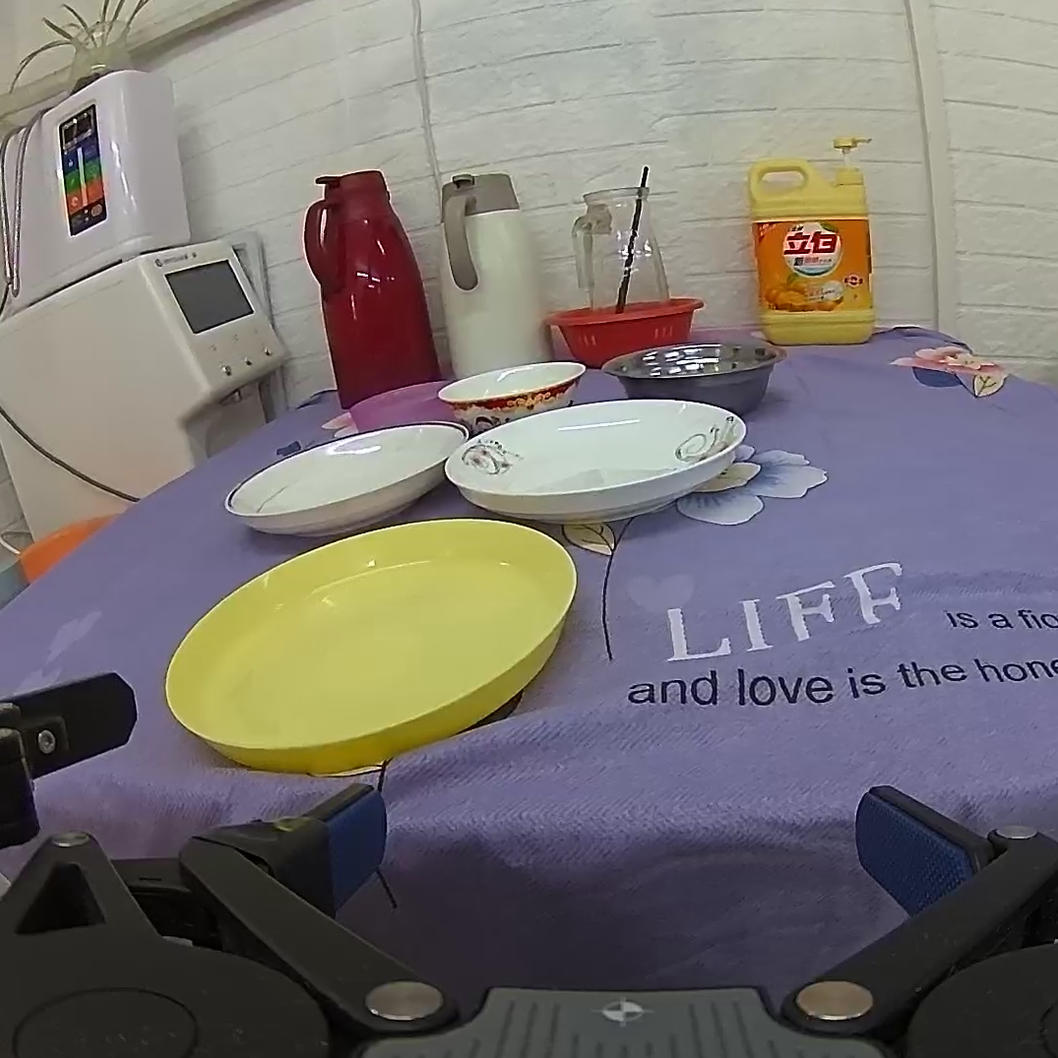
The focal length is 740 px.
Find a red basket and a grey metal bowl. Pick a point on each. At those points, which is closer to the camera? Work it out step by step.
Red basket: pixel (595, 337), depth ≈ 78.2 cm
Grey metal bowl: pixel (726, 377), depth ≈ 50.8 cm
Compare the depths: 50.8 < 78.2
Closer to the camera: grey metal bowl
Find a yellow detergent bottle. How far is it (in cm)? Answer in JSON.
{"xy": [809, 230], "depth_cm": 76.6}
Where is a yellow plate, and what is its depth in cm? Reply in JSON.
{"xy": [377, 644], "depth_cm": 30.3}
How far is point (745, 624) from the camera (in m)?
0.280
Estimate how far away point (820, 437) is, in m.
0.485
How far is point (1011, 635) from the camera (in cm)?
24.8
